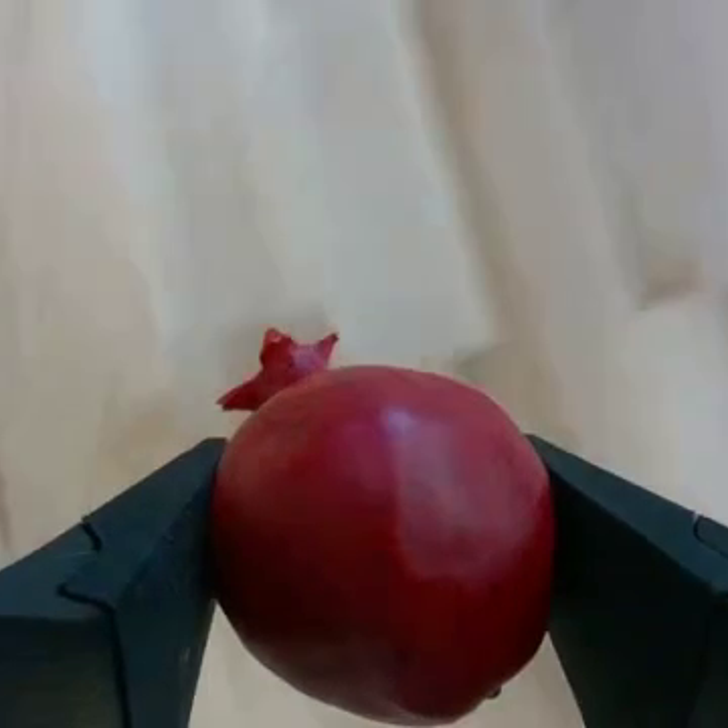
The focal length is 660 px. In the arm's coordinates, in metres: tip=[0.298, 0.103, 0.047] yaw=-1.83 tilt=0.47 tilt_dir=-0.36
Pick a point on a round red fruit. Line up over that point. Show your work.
Round red fruit: at (385, 536)
Going straight down, the gripper lands at: (380, 471)
Error right in the picture ≈ -0.005 m
Error up in the picture ≈ -0.005 m
Picture right, in the arm's axes = (cos(yaw), sin(yaw)) = (cos(-1.83), sin(-1.83)) = (-0.256, -0.967)
Picture up, in the arm's axes = (-sin(yaw), cos(yaw)) = (0.967, -0.256)
Move = error right × picture right + error up × picture up = -0.005 × (-0.256, -0.967) + (-0.005) × (0.967, -0.256) = (-0.004, 0.006) m
Target = tip + move = (0.298, 0.103) + (-0.004, 0.006) = (0.294, 0.109) m
Distance to move = √((-0.004)² + 0.006²) = 0.007 m
Lined up before moving (within 0.02 m)? 0.007 < 0.02, so yes
